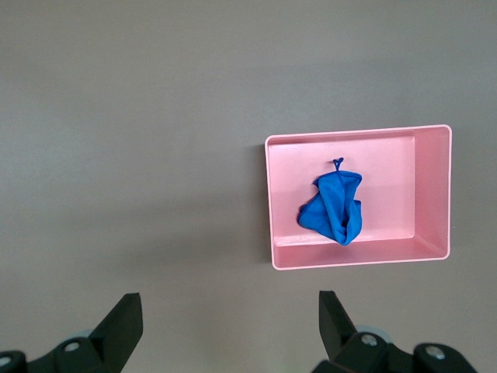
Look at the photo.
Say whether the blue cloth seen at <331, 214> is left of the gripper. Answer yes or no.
No
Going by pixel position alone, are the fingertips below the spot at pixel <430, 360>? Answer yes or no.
No
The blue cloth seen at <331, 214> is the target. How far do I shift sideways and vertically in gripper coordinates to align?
16.8 cm right, 3.6 cm down
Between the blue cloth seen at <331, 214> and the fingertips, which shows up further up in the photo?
The blue cloth seen at <331, 214>
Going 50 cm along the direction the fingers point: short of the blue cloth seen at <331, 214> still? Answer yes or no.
No
